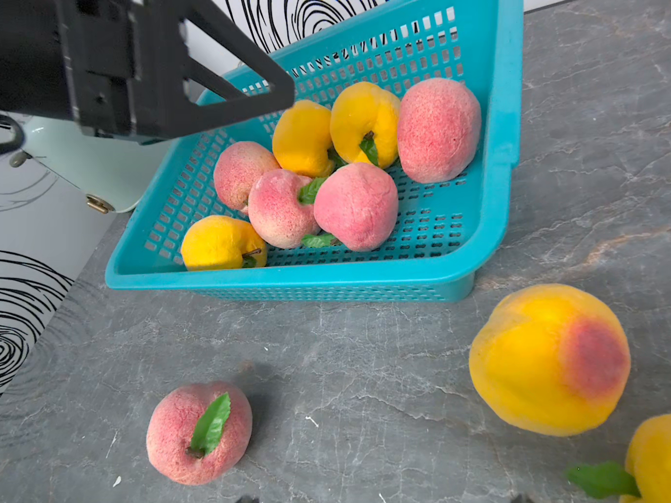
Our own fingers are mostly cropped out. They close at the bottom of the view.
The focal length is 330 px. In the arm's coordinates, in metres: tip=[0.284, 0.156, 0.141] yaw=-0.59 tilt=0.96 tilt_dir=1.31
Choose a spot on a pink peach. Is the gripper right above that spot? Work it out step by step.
Pink peach: pixel (441, 112)
Where the gripper would land: (476, 464)
Offset right in the picture ≈ 0.007 m (measured in the arm's xy plane; from this camera angle, the point appears left of the landing spot)
Offset up in the picture ≈ 0.234 m
Picture right, in the arm's axes = (cos(yaw), sin(yaw)) = (cos(-0.59), sin(-0.59)) = (0.831, -0.556)
Picture up, in the arm's axes = (-sin(yaw), cos(yaw)) = (0.556, 0.831)
Move = offset right × picture right + offset up × picture up = 0.007 × (0.831, -0.556) + 0.234 × (0.556, 0.831) = (0.136, 0.191) m
Goal = tip + move = (0.284, 0.156) + (0.136, 0.191) = (0.420, 0.347) m
Length of the move = √(0.136² + 0.191²) = 0.234 m
Lined up (within 0.02 m)? 0.234 ≥ 0.02, so no
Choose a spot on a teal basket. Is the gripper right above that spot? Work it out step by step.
Teal basket: pixel (408, 41)
Where the gripper would land: (476, 464)
Offset right in the picture ≈ -0.016 m
Offset up in the picture ≈ 0.330 m
Picture right, in the arm's axes = (cos(yaw), sin(yaw)) = (cos(-0.59), sin(-0.59)) = (0.831, -0.556)
Picture up, in the arm's axes = (-sin(yaw), cos(yaw)) = (0.556, 0.831)
Move = offset right × picture right + offset up × picture up = -0.016 × (0.831, -0.556) + 0.330 × (0.556, 0.831) = (0.170, 0.283) m
Goal = tip + move = (0.284, 0.156) + (0.170, 0.283) = (0.454, 0.439) m
Length of the move = √(0.170² + 0.283²) = 0.330 m
Lined up (within 0.02 m)? 0.330 ≥ 0.02, so no
